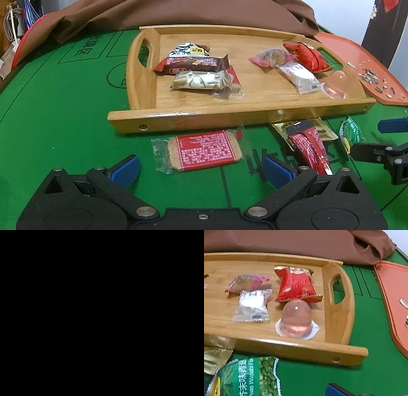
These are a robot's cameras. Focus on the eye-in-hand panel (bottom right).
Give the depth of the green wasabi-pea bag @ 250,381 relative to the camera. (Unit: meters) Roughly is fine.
About 0.15 meters.
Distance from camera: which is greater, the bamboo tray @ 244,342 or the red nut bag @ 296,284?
The red nut bag is farther.
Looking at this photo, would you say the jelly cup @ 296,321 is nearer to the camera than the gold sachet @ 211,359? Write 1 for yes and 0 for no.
0
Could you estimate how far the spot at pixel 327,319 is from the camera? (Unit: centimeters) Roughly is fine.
About 24 centimeters from the camera.
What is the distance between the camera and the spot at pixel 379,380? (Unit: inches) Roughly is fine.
The camera is 7 inches from the spot at pixel 379,380.
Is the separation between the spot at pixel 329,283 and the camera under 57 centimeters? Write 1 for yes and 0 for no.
1
